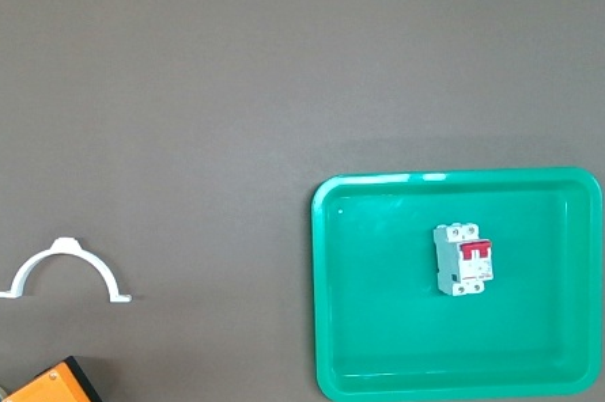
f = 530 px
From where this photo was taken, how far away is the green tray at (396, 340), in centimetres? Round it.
about 63 cm
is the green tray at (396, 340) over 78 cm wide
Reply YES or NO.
NO
